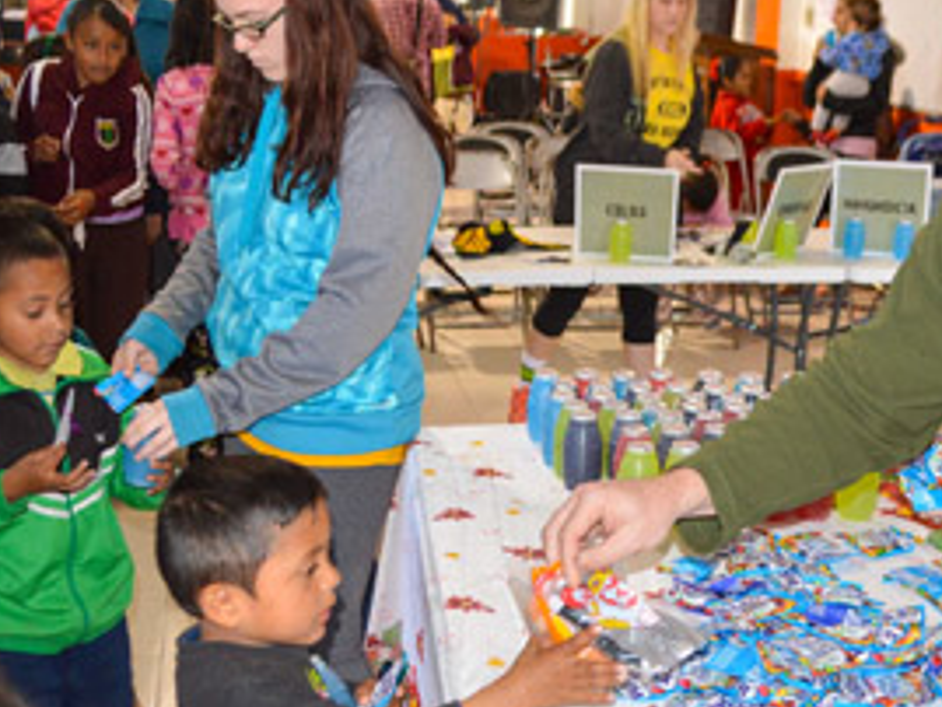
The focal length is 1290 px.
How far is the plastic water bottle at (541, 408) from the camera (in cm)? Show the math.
Endpoints: (555, 372), (542, 456)
Real size ≈ 17.5 cm
Size in pixels = √((555 - 542)² + (456 - 372)²) = 85 px
Depth = focal length × real size / size in pixels = 1290 × 17.5 / 85 = 265.6 cm
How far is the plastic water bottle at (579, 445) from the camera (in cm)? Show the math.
Endpoints: (579, 401), (577, 487)
Real size ≈ 15.9 cm
Size in pixels = √((579 - 577)² + (487 - 401)²) = 86 px
Depth = focal length × real size / size in pixels = 1290 × 15.9 / 86 = 238.5 cm
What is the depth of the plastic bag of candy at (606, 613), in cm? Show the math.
Endpoints: (529, 575), (704, 648)
Real size ≈ 26.8 cm
Size in pixels = √((704 - 529)² + (648 - 575)²) = 190 px
Depth = focal length × real size / size in pixels = 1290 × 26.8 / 190 = 182.0 cm
